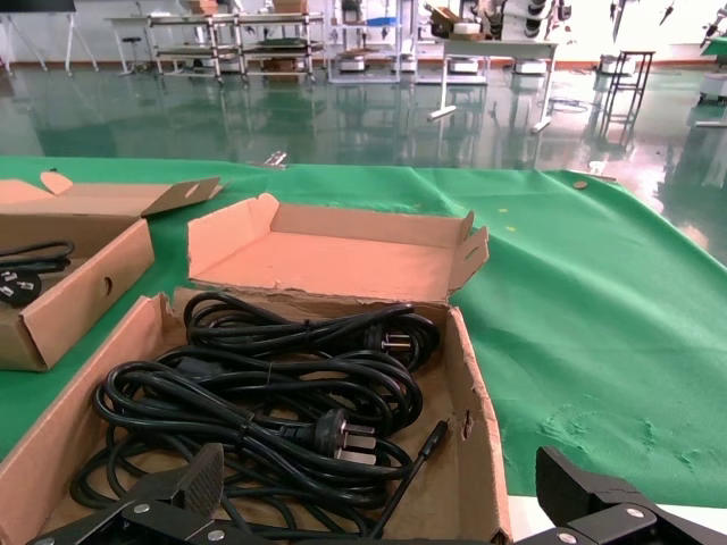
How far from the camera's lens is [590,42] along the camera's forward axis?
3.585m

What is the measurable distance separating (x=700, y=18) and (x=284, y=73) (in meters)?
3.635

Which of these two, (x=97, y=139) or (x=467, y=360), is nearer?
(x=467, y=360)

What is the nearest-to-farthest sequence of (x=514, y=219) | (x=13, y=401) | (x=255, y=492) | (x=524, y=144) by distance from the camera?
1. (x=255, y=492)
2. (x=13, y=401)
3. (x=514, y=219)
4. (x=524, y=144)

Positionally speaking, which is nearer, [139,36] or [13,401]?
[13,401]

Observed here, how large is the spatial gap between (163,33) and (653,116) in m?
4.846

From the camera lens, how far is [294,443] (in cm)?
25.8

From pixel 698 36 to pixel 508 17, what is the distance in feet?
7.736

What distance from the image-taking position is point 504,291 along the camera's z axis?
0.420 metres

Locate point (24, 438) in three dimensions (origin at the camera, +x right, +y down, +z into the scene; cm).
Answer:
(-17.6, 8.5, 22.6)

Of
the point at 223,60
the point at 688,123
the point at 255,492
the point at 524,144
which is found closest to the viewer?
the point at 255,492

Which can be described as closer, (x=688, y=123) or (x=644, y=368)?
(x=644, y=368)

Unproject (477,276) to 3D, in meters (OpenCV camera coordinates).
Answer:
(0.110, 0.002, 0.439)

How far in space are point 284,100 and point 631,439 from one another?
4051 mm

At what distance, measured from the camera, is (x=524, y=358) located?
0.348 m

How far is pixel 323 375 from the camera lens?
30.4cm

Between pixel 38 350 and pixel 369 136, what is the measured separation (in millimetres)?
2896

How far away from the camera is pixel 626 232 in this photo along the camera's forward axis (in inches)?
20.35

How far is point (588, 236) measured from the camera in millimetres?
510

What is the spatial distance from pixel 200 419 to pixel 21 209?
42.8cm

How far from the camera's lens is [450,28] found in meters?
2.785

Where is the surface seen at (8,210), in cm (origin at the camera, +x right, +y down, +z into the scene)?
(-39.9, -7.2, 49.1)

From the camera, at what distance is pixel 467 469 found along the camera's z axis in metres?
0.244
